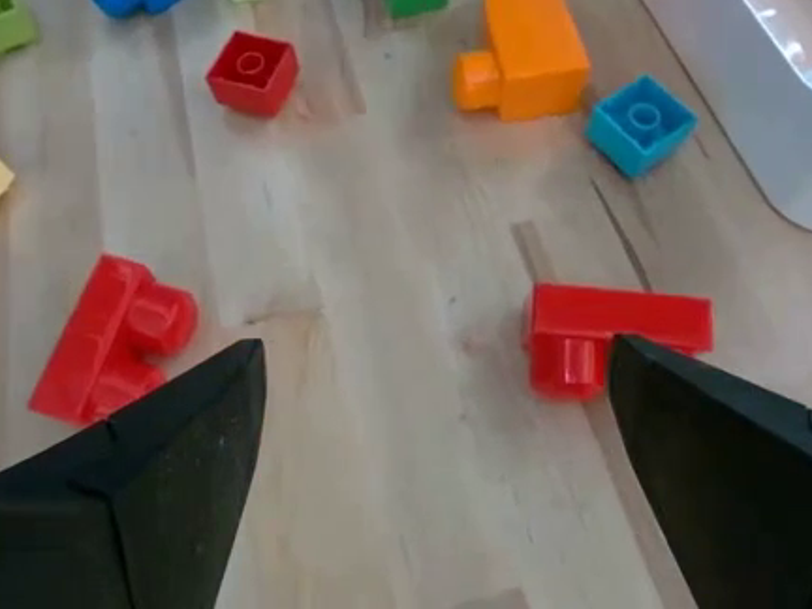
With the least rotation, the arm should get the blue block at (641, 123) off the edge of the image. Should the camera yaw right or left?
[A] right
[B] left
B
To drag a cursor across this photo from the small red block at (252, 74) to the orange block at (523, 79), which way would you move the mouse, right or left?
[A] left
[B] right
B
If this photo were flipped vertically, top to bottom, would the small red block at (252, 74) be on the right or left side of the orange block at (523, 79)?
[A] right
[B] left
B
